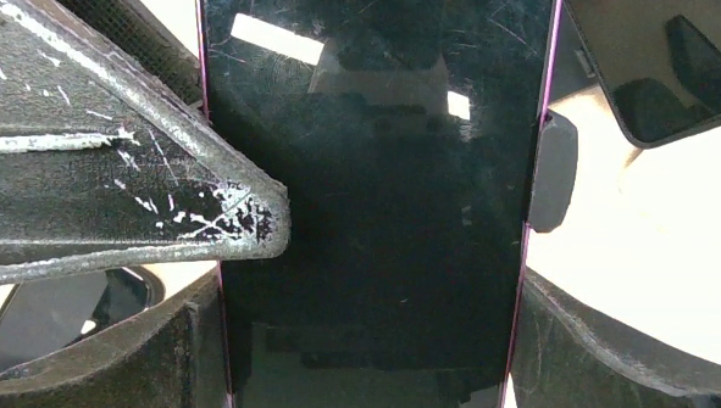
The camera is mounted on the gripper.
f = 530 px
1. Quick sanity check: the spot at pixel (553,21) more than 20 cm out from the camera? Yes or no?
No.
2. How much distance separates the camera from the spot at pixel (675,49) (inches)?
8.5 in.
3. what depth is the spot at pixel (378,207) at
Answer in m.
0.112 m.
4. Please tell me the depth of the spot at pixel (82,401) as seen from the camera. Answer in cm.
6.7 cm.
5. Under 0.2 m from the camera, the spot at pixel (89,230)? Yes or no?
Yes.
